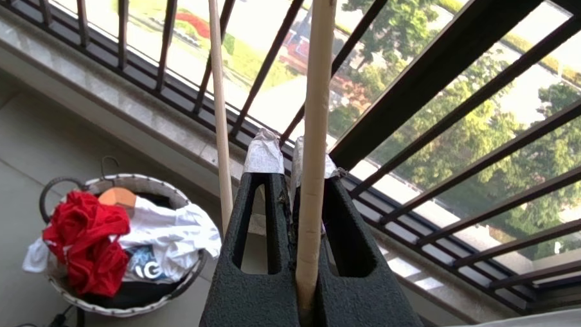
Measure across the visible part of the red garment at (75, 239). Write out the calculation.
Real size ≈ 18.9 cm
Edges: (47, 228), (129, 260)
Apparent size = √((129 − 47)² + (260 − 228)²) = 88 px
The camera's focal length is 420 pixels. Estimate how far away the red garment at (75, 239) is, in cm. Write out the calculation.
Distance = focal length × real size ÷ apparent size = 420 × 18.9 ÷ 88 = 90.2 cm
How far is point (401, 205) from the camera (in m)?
1.200
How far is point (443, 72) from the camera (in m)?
0.776
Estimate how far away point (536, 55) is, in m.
0.657
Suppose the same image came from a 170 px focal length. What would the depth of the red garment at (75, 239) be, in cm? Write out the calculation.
Distance = focal length × real size ÷ apparent size = 170 × 18.9 ÷ 88 = 36.5 cm
